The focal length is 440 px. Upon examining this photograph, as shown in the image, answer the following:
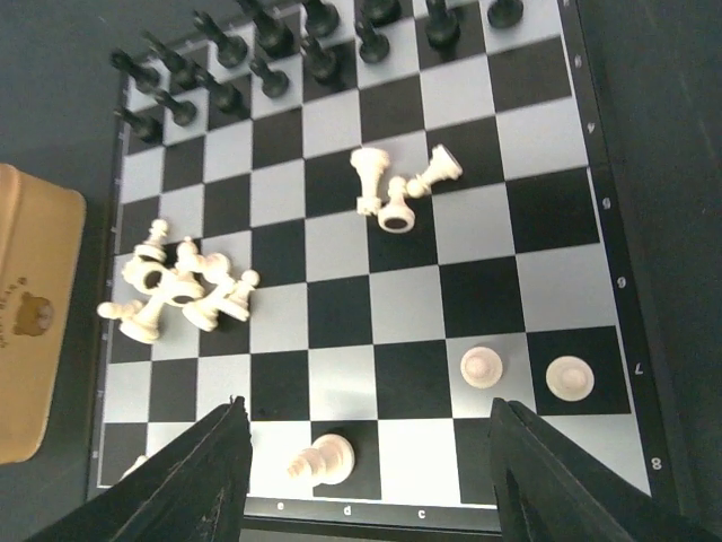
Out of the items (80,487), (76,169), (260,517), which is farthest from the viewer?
(76,169)

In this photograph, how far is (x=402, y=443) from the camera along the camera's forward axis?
18.0 centimetres

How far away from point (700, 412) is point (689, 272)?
52mm

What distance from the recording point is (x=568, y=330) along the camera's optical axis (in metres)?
0.167

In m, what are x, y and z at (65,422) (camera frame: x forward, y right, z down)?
(0.269, -0.179, 0.093)

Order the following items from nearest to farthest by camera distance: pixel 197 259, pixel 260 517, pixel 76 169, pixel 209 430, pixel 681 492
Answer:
pixel 209 430 → pixel 681 492 → pixel 260 517 → pixel 197 259 → pixel 76 169

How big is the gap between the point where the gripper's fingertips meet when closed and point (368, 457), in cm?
9.9

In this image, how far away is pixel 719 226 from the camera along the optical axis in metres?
0.169

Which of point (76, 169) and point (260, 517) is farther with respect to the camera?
point (76, 169)

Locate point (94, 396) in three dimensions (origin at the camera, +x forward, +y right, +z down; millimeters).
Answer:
(248, -149, 71)

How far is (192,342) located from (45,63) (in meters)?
0.298

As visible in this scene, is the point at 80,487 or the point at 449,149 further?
the point at 80,487

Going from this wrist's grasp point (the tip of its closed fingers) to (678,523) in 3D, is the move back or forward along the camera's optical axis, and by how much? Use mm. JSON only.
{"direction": "back", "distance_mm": 45}

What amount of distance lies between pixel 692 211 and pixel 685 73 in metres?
0.061

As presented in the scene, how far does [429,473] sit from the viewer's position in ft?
0.571

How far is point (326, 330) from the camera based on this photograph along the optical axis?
20.2 cm

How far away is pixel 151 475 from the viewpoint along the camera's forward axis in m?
0.062

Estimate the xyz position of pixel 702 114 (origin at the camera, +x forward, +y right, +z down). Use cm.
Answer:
(17.9, 14.2, -6.5)

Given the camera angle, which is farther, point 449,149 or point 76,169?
point 76,169

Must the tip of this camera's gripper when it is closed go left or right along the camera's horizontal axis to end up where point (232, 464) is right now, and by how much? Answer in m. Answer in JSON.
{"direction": "left", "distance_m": 0.026}

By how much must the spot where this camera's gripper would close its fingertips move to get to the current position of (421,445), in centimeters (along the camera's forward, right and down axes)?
(8.2, 2.3, 3.6)

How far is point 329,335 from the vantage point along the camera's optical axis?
0.201 meters

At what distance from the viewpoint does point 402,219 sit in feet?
0.624

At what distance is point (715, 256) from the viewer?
16.8 centimetres

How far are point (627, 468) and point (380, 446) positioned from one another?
9.0 cm

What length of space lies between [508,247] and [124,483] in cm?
15.8

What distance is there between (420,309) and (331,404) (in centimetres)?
5.7
